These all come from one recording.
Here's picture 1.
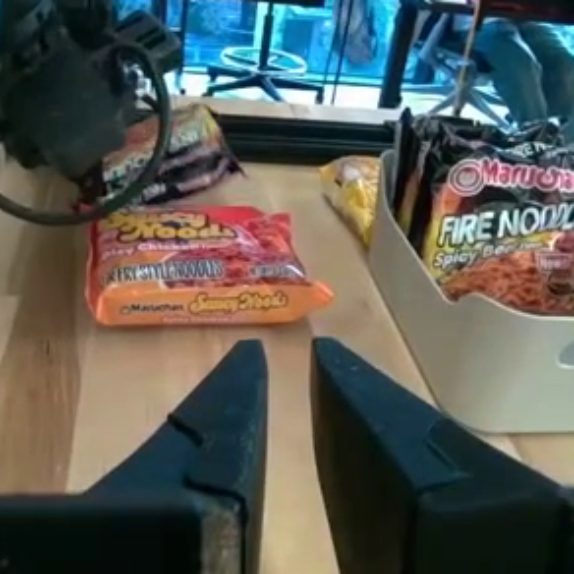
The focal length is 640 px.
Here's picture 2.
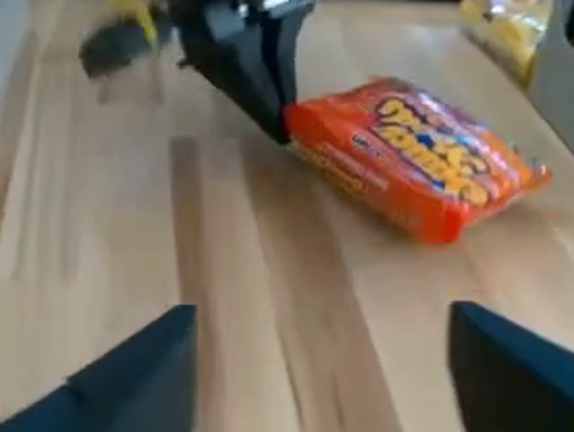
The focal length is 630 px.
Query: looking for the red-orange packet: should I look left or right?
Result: Right.
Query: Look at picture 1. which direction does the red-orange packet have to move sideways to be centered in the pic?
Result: Right.
